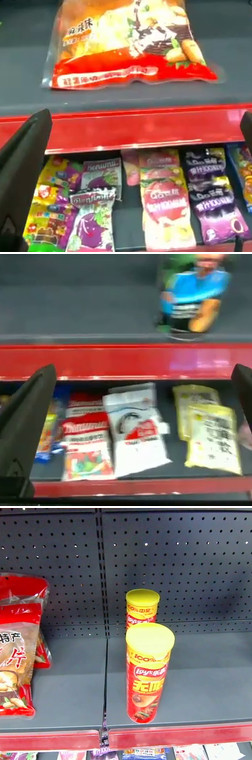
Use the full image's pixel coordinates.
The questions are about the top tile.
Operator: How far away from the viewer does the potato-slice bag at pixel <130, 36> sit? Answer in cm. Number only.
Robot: 24.9
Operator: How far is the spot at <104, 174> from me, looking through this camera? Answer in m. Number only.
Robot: 0.654
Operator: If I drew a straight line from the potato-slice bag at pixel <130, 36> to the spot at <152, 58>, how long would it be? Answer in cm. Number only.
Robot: 3.1
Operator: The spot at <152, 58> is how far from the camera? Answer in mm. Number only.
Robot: 255
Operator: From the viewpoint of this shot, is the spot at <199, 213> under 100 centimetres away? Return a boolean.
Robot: True
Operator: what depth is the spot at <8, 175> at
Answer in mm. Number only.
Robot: 85
